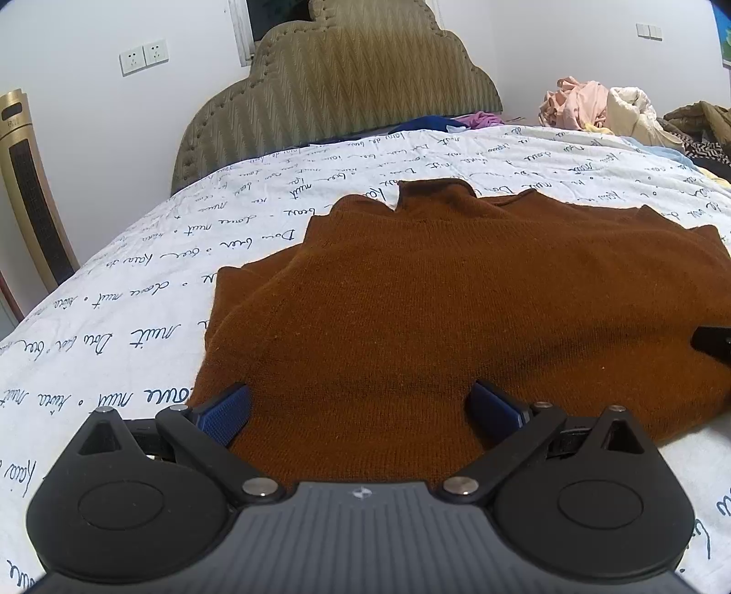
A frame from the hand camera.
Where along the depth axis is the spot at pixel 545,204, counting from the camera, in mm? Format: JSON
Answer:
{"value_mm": 307}
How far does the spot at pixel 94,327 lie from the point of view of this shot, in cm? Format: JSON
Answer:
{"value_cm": 22.7}
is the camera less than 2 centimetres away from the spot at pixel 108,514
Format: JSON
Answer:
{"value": false}
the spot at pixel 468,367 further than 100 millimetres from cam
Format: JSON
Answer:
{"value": true}
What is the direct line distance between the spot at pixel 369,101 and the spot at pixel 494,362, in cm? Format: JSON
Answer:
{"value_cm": 149.5}
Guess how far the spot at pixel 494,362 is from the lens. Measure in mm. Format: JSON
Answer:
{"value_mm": 147}
